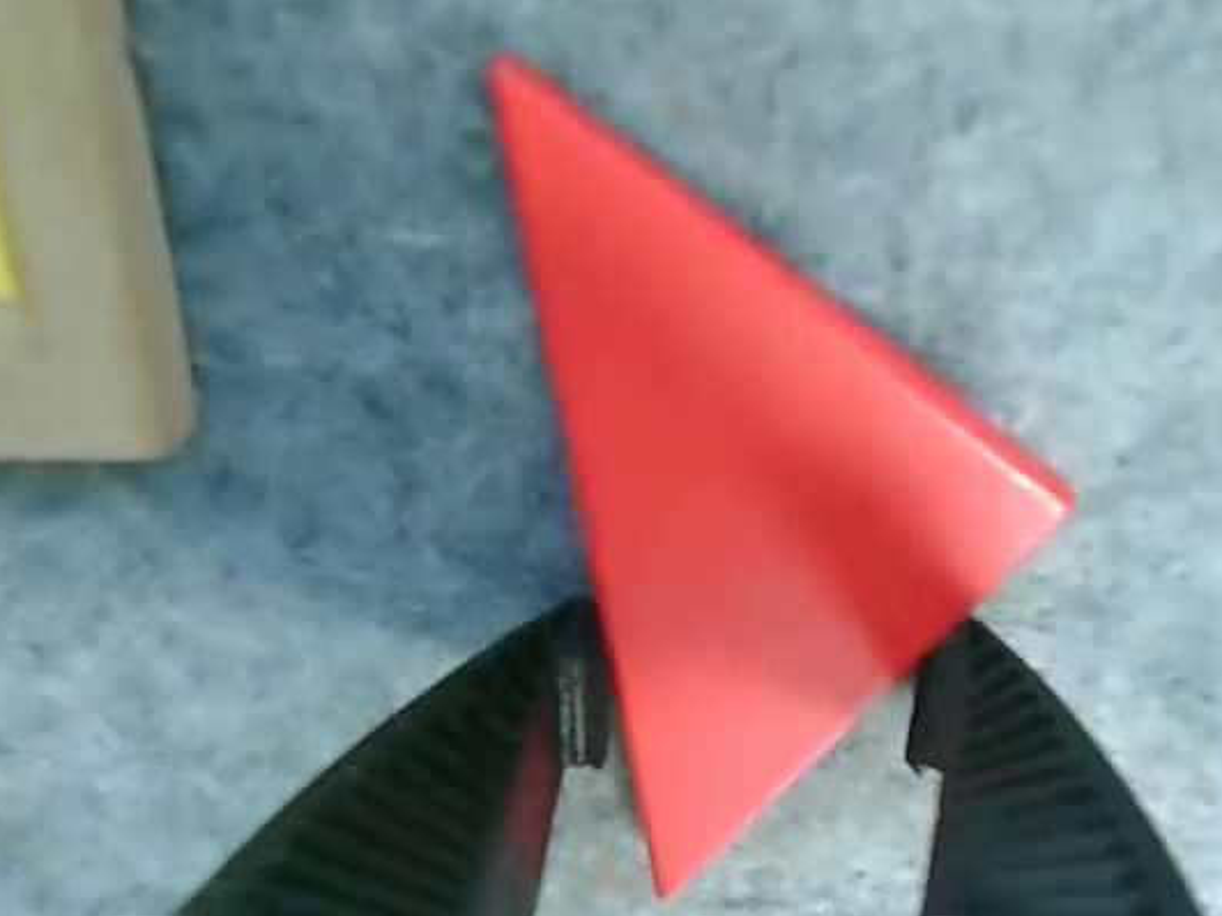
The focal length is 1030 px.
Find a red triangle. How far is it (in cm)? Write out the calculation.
Location: (802, 507)
Opposite edges: (574, 478), (957, 398)
Span in pixels = √((957 − 574)² + (478 − 398)²) = 391 px
Real span ≈ 3.8 cm
Depth = focal length × real span / span in pixels = 1030 × 3.8 / 391 = 10.0 cm
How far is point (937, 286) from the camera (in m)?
0.100
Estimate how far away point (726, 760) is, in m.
0.113
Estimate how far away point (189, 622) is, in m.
0.120
